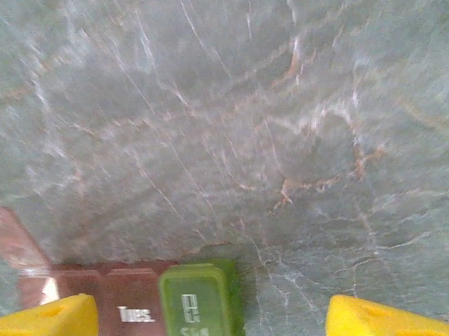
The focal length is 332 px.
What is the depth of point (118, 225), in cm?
17.0
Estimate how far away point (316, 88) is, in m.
0.133
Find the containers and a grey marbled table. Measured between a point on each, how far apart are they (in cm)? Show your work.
Containers: at (166, 312), depth ~ 13.6 cm
Grey marbled table: at (233, 113), depth ~ 14.5 cm
Gap in the image plane ~ 8.9 cm
Depth gap = 14.5 - 13.6 = 0.9 cm
Straight-line distance = sqrt(gap in the image plane**2 + depth gap**2) = sqrt(8.9**2 + 0.9**2) = 8.9 cm
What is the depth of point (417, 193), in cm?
12.3
